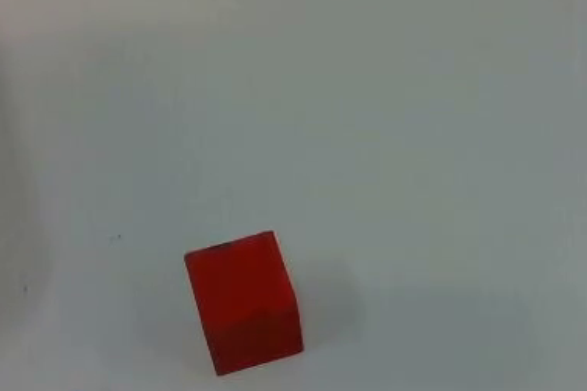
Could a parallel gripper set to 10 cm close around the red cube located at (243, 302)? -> yep
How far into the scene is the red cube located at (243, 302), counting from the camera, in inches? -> 18.5 in
